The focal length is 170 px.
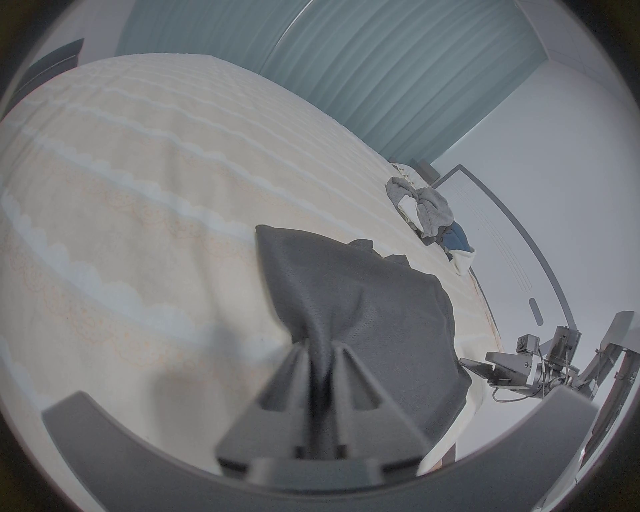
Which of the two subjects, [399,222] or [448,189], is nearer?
[399,222]

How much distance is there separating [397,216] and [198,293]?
43.2 centimetres

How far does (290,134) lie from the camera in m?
0.30

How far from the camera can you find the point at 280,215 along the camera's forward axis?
6.30 inches

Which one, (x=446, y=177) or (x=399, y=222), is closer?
(x=399, y=222)

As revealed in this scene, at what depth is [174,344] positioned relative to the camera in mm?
64

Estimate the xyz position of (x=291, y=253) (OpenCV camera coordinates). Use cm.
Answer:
(-2.0, -0.2, 12.0)

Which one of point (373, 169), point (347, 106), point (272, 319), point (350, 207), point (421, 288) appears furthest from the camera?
point (347, 106)

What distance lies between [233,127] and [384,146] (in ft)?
5.30

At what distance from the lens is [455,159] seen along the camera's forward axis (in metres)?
1.21

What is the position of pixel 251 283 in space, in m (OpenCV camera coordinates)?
(-0.045, 0.018, 0.108)

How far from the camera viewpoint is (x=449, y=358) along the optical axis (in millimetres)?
181

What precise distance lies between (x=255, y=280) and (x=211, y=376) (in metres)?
0.06

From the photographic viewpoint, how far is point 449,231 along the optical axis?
572 mm

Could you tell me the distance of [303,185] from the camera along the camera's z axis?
21.4 cm

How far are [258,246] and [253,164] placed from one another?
11.5 cm

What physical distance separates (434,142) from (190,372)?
2.03 metres

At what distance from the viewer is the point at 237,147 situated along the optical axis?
0.18 m

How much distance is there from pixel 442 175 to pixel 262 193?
1.77 m

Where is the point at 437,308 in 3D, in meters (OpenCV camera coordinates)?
(0.174, 0.077, 0.220)

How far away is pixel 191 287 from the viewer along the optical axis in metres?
0.08

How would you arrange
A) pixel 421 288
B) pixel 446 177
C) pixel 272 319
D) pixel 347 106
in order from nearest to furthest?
1. pixel 272 319
2. pixel 421 288
3. pixel 347 106
4. pixel 446 177

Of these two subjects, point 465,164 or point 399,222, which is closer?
point 399,222
